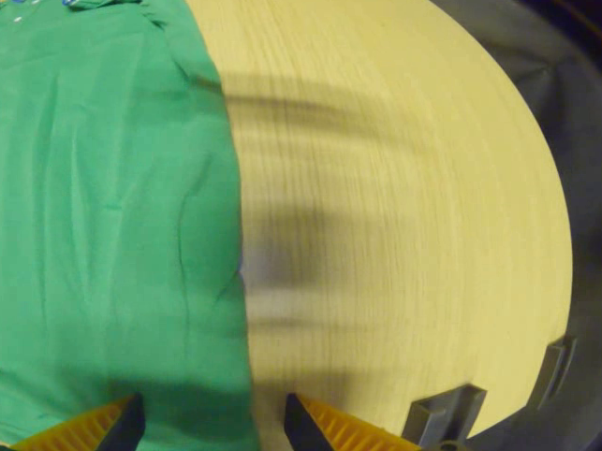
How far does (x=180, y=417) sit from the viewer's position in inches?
3.88

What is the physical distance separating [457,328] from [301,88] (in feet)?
0.581

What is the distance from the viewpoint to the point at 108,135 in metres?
0.111

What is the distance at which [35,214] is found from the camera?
0.306ft

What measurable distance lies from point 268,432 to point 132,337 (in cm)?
8.7

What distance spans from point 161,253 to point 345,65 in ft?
0.564

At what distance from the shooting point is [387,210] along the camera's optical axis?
0.492 ft

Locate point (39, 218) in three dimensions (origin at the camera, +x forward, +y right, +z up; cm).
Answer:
(9.4, -11.2, 0.9)

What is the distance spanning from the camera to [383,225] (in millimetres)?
147

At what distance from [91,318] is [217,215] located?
2.91 inches

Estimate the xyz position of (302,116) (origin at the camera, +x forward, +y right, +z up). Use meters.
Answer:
(0.147, 0.004, 0.064)

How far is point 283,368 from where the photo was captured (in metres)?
0.121

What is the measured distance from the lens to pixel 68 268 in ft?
0.311

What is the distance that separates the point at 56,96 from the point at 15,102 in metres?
0.032

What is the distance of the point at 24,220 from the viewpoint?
0.091m

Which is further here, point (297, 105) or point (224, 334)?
point (297, 105)

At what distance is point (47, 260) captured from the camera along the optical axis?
3.62 inches

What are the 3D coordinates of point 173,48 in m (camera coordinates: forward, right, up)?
(0.133, -0.060, 0.121)

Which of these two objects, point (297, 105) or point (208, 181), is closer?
point (208, 181)

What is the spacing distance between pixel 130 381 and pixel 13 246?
9.1 cm

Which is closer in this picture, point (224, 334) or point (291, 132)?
point (224, 334)
